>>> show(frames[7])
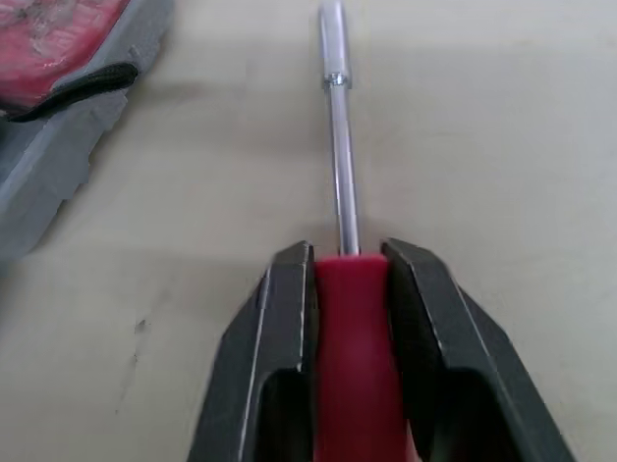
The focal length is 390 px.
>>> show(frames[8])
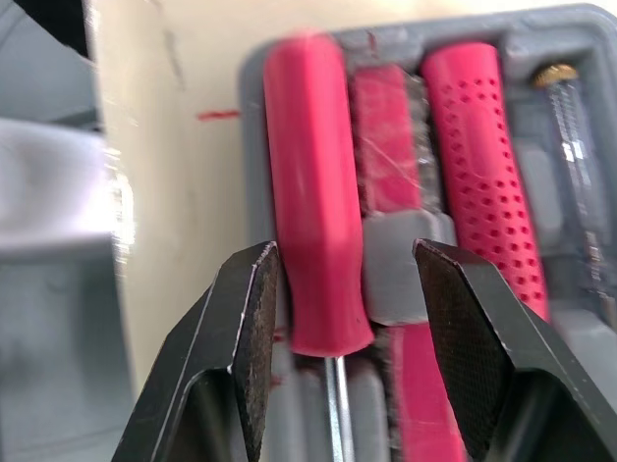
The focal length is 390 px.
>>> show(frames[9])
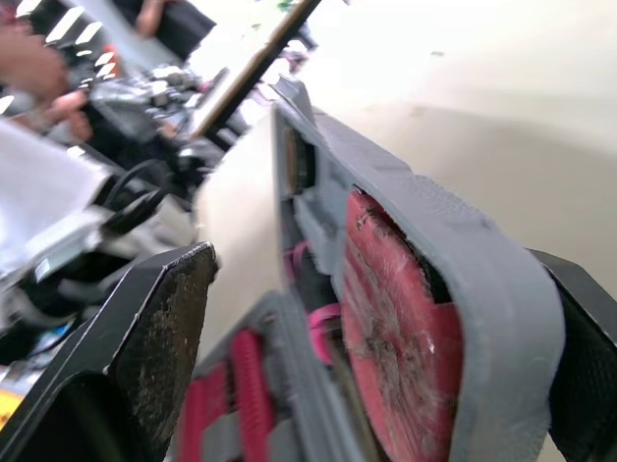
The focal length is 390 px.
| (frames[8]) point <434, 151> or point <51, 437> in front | Point <434, 151>. |
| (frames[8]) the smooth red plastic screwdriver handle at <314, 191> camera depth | 9.8 centimeters. |
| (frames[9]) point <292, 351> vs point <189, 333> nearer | Point <189, 333>. |
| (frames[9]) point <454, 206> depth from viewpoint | 7.3 centimeters. |
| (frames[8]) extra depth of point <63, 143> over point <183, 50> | 9.9 centimeters. |
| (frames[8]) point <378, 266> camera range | 10.4 centimeters. |
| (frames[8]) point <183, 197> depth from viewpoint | 13.3 centimeters. |
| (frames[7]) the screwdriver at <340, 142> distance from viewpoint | 11.2 centimeters. |
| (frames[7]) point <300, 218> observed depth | 11.1 centimeters. |
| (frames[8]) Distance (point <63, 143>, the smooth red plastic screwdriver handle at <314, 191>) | 21.6 centimeters. |
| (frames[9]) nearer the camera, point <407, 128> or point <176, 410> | Point <176, 410>. |
